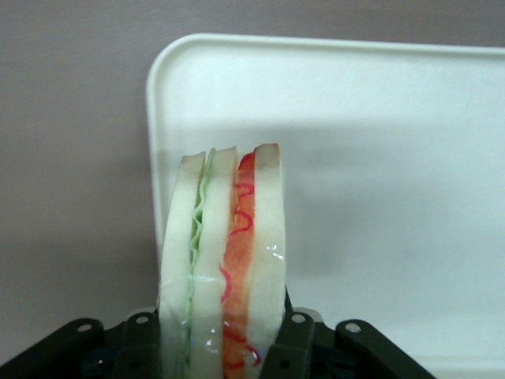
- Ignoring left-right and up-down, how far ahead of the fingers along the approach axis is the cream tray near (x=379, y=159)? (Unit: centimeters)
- 6.0 cm
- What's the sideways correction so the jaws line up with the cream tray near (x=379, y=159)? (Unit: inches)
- right: 3.9 in
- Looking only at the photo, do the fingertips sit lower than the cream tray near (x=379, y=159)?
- yes
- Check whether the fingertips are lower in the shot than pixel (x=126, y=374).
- no
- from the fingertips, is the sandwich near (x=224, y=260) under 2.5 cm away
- no
